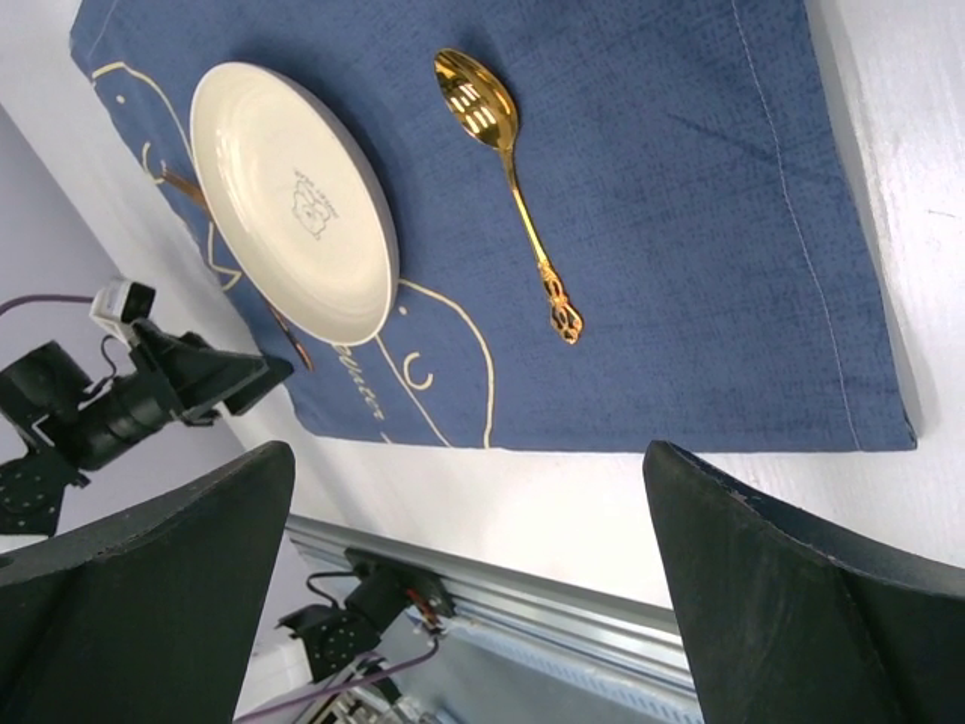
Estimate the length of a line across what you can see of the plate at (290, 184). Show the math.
Physical size ≈ 19.2 cm
Edge pixels: (219, 66), (373, 336)
Size in pixels = √((373 - 219)² + (336 - 66)²) = 311 px
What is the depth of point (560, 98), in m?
0.258
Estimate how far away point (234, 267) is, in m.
0.540
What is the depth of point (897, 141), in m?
0.197
